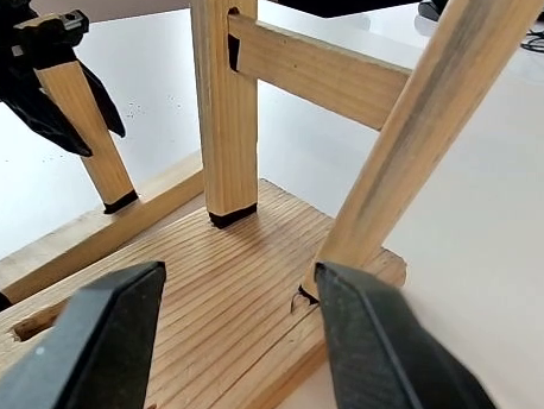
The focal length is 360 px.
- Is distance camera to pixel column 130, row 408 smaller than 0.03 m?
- no
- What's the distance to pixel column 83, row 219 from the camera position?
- Close to 0.260 m.
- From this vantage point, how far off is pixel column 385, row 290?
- 0.078 m or so.
